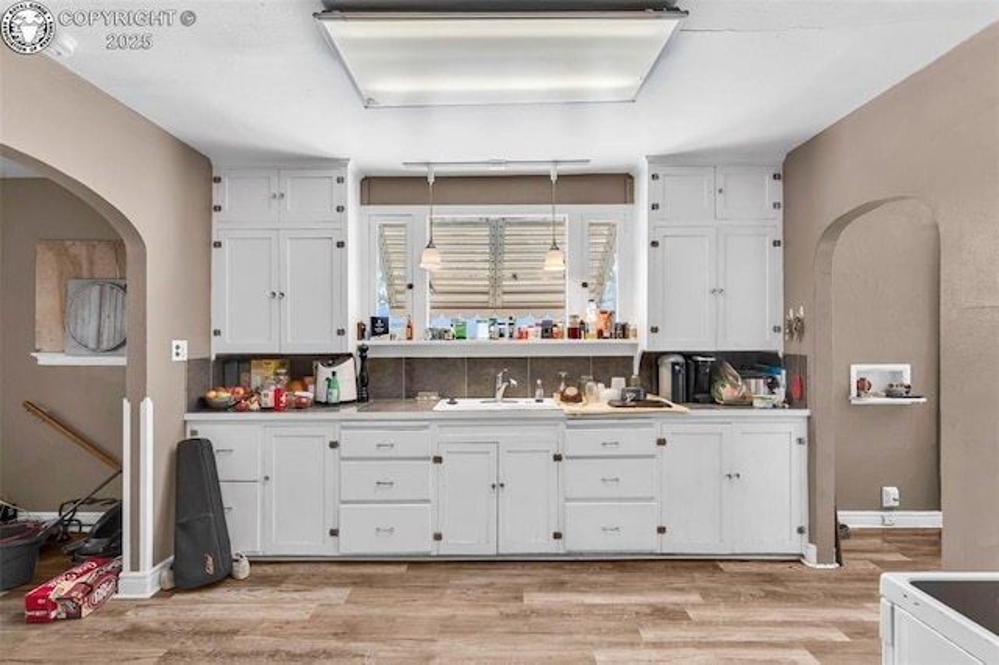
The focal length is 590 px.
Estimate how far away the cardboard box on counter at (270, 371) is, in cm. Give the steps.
Edge pixels: (249, 374), (287, 374)
Actual size ~ 26.8 cm
Size in the image = 287 - 249 = 38 px
Depth = focal length * actual size / size in the image = 590 * 26.8 / 38 = 416.1 cm
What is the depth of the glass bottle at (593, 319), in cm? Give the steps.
Edge pixels: (592, 299), (591, 338)
Actual size ~ 28.6 cm
Size in the image = sqrt((592 - 591)**2 + (338 - 299)**2) = 39 px
Depth = focal length * actual size / size in the image = 590 * 28.6 / 39 = 432.7 cm
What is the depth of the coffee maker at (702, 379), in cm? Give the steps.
Edge pixels: (701, 354), (697, 403)
Actual size ~ 33.7 cm
Size in the image = sqrt((701 - 697)**2 + (403 - 354)**2) = 49 px
Depth = focal length * actual size / size in the image = 590 * 33.7 / 49 = 405.8 cm
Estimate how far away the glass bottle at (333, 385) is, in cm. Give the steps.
Edge pixels: (332, 371), (333, 404)
Actual size ~ 22.4 cm
Size in the image = sqrt((333 - 332)**2 + (404 - 371)**2) = 33 px
Depth = focal length * actual size / size in the image = 590 * 22.4 / 33 = 400.5 cm
